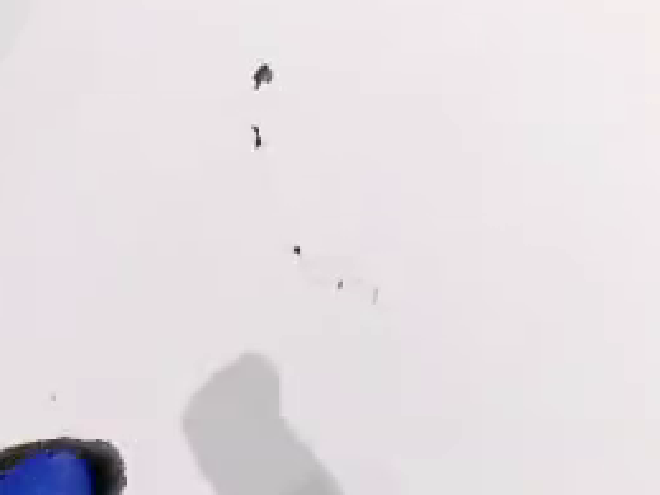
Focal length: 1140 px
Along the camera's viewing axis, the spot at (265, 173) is 0.151 m out.
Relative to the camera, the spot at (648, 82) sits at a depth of 0.114 m.
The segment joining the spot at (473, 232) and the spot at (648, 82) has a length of 0.022 m.
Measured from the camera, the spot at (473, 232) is 0.125 m away.
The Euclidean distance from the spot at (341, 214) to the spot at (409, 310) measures 0.017 m.
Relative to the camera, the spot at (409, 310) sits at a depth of 0.128 m.
